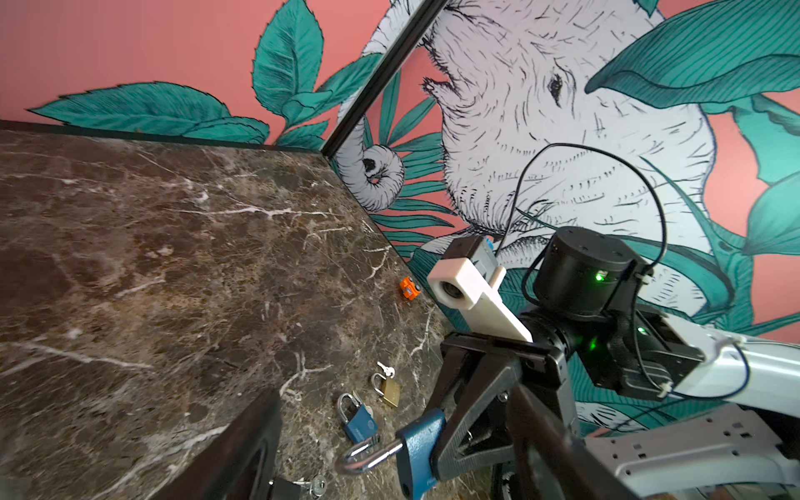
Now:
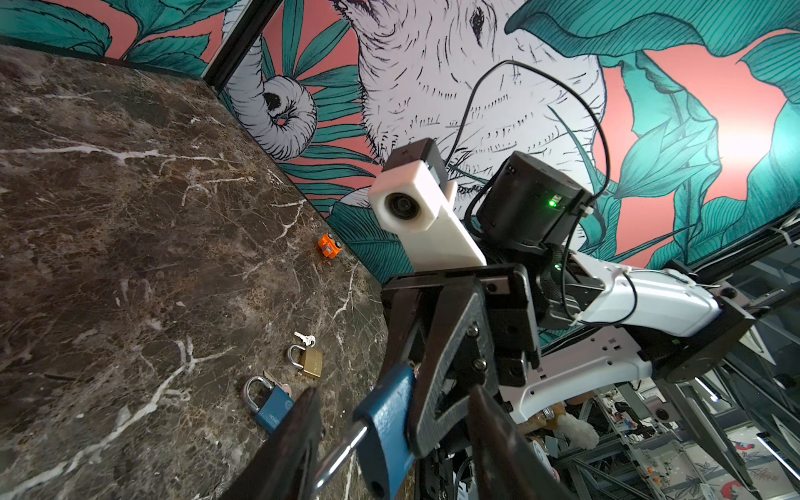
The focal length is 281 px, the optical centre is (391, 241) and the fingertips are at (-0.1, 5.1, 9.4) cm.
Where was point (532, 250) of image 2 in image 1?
[593, 319]
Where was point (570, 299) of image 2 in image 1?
[657, 368]
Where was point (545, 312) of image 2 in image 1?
[619, 381]
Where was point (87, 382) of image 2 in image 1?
[244, 371]
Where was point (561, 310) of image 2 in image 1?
[643, 379]
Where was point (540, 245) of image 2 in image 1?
[601, 313]
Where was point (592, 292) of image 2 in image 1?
[687, 362]
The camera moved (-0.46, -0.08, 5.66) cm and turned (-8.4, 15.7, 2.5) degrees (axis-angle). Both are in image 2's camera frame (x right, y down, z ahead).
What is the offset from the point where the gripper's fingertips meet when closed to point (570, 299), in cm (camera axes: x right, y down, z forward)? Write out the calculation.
Same point in image 1: (657, 368)
Lens distortion: small
With the camera's turn undone = (657, 368) rotated by (8.4, -15.7, -2.5) degrees = (534, 296)
Shift in x = 534 - 570 = -36 px
Pixels from centre = 534 - 391 = 143 px
Depth = (focal length × move right - pixels from centre × move ahead) / shift = (281 × (-0.46) - 143 × 5.66) / (-36) = (-129.26 - 809.38) / (-36) = -938.64 / (-36) = 26.1 cm
Right of the camera ≈ 16.7 cm
Down from the camera ≈ 5.1 cm
From the fingertips = (right, down, depth) - fingertips = (16.7, 5.1, 26.1) - (-0.1, 5.1, 9.4) = (16.8, 0.0, 16.7) cm
If I closed now, would that point be between the fingertips? no
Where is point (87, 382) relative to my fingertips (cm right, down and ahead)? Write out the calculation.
Same point in image 1: (244, 371)
Lens distortion: small
With the camera's turn undone = (244, 371) rotated by (8.4, -15.7, -2.5) degrees = (147, 353)
Shift in x = 147 - 87 = 60 px
Pixels from centre = 147 - 391 = -244 px
Depth = (focal length × move right - pixels from centre × move ahead) / shift = (281 × (-0.46) - (-244) × 5.66) / 60 = (-129.26 - (-1381.04)) / 60 = 1251.78 / 60 = 20.9 cm
Right of the camera ≈ -22.7 cm
Down from the camera ≈ 9.9 cm
From the fingertips = (right, down, depth) - fingertips = (-22.7, 9.9, 20.9) - (-0.1, 5.1, 9.4) = (-22.6, 4.8, 11.5) cm
If I closed now, would that point be between the fingertips? no
